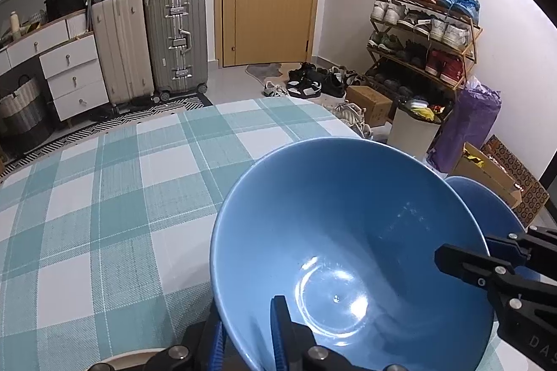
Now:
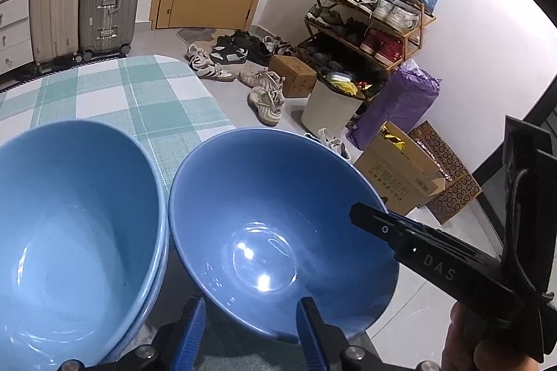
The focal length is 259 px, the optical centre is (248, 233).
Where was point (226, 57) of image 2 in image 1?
[303, 92]
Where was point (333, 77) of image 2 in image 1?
[412, 104]
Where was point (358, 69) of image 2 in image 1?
[426, 91]
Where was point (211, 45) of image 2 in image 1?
[283, 80]
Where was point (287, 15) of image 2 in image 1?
[345, 43]
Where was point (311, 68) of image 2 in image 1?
[384, 96]
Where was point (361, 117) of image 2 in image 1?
[437, 140]
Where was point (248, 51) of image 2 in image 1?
[321, 84]
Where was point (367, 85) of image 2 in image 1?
[441, 109]
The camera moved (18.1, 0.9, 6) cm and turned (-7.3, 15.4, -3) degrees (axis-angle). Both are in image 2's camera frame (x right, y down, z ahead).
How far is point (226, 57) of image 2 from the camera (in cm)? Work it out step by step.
Same point in image 1: (303, 92)
Lens distortion: too large to triangulate
Depth by eye ≈ 154.0 cm
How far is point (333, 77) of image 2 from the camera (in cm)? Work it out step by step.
Same point in image 1: (412, 104)
Lens distortion: too large to triangulate
Depth by eye ≈ 110.9 cm
